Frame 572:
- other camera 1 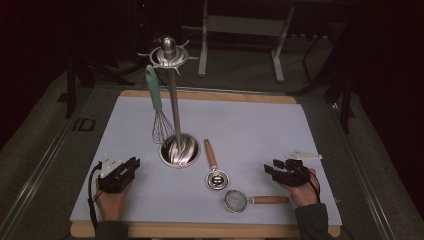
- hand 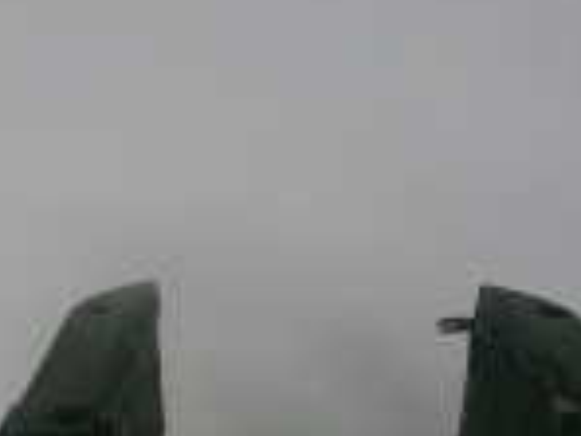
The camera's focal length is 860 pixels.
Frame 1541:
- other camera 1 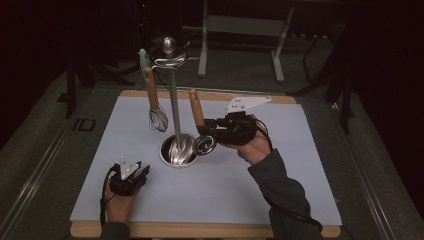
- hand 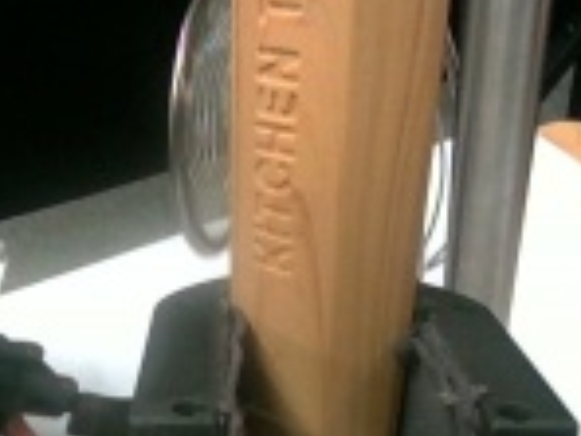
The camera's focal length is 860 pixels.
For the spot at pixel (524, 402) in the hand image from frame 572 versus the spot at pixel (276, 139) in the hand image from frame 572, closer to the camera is the spot at pixel (524, 402) in the hand image from frame 572.
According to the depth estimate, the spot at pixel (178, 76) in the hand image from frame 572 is 22.2 cm from the camera.
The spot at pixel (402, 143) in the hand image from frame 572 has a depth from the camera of 20.5 cm.
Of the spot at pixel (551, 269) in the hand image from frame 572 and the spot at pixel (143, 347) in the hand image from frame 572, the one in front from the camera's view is the spot at pixel (143, 347) in the hand image from frame 572.
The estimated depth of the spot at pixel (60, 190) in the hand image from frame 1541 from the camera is 131.8 cm.
